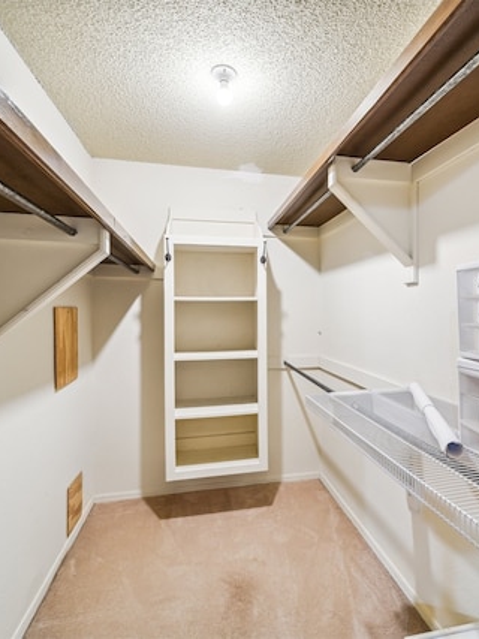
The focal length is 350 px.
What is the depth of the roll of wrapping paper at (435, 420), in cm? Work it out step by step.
Edge pixels: (414, 382), (457, 456)
Real span ~ 22.9 cm
Span in pixels = sqrt((457 - 414)**2 + (456 - 382)**2) = 86 px
Depth = focal length * real span / span in pixels = 350 * 22.9 / 86 = 93.2 cm
